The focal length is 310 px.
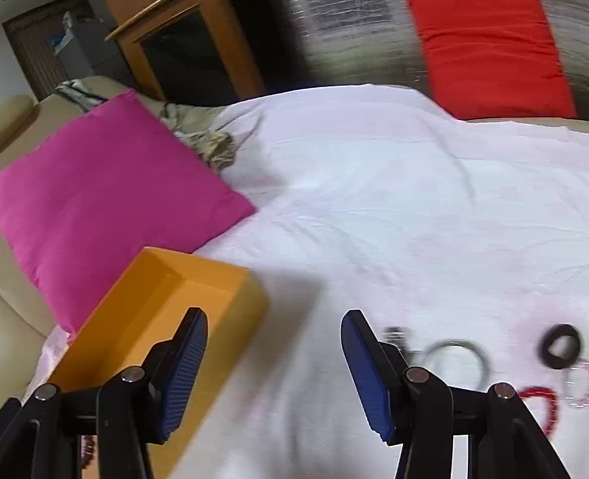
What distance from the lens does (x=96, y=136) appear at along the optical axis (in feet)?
1.395

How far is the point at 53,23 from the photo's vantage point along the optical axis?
254.5 cm

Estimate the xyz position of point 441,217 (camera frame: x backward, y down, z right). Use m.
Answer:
(-0.363, -0.026, 0.188)

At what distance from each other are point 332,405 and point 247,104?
65.7 cm

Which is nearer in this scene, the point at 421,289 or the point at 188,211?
the point at 421,289

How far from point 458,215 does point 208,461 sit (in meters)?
0.391

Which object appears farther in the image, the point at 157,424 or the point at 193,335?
the point at 193,335

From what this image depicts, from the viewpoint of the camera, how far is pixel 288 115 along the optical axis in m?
0.575

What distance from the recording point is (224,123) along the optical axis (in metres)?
0.638

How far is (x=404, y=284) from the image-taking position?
31.1 cm

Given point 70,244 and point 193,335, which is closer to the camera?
point 193,335

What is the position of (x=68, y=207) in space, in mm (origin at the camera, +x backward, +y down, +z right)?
(-370, -47, -333)

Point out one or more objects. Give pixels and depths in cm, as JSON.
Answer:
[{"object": "pale pink towel", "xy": [443, 221], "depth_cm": 35.8}, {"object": "red cushion", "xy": [488, 49], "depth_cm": 53.2}]

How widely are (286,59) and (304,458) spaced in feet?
3.372

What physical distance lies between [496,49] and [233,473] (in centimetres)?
90.7

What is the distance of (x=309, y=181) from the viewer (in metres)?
0.544

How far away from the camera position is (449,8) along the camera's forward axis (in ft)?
1.843

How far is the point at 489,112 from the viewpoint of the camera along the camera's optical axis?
1.831ft
